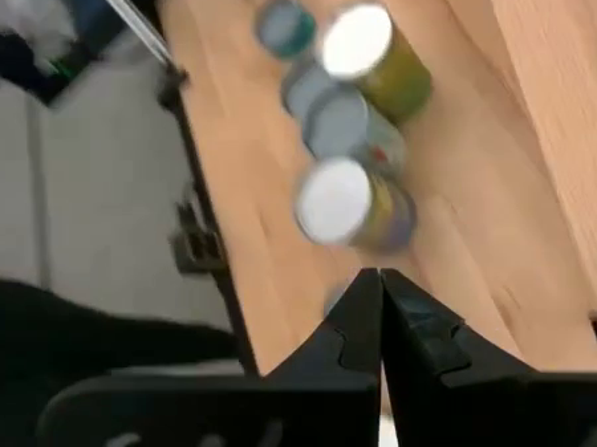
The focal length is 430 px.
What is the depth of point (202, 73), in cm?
56.5
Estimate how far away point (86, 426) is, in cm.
3.6
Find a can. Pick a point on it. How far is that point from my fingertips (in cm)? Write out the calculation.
Where the fingertips would meet: pixel (383, 284), depth ≈ 10.9 cm
Can: pixel (366, 55), depth ≈ 32.6 cm
Ahead = object depth - fingertip depth = 32.6 - 10.9 = 21.7 cm
Right of the fingertips ≈ 0.9 cm
Down from the fingertips ≈ -13.6 cm
Total distance = √(ahead² + right² + down²) = √(21.7² + 0.9² + (-13.6)²) = 25.6 cm
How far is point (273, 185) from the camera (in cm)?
46.9
